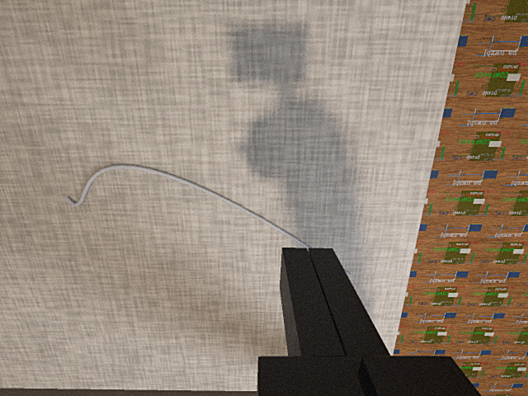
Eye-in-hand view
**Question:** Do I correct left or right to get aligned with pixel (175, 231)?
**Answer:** The answer is left.

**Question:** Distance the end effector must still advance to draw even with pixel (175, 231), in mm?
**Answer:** I'd say 172 mm.

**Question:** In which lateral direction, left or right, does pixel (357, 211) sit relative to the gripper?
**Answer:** Right, judging by the image.

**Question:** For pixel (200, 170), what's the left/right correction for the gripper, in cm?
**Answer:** Roughly 8.5 cm left for pixel (200, 170).

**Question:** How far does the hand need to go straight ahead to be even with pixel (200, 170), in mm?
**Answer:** 173 mm ahead.

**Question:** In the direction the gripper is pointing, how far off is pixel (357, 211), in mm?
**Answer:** It's 165 mm.

